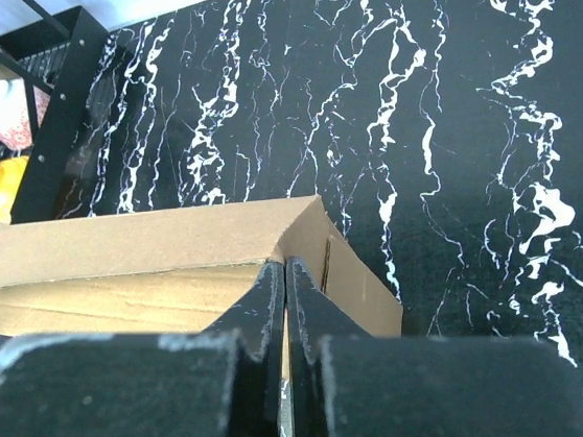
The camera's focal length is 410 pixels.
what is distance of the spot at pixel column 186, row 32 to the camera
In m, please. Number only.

0.575

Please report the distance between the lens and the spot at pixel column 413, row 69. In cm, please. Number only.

40.2

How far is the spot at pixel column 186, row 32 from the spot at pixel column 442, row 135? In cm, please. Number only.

40.1

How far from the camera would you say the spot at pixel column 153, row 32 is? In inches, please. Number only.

24.0

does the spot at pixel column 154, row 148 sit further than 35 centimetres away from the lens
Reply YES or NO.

YES

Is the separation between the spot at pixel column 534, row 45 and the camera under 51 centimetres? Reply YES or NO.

YES

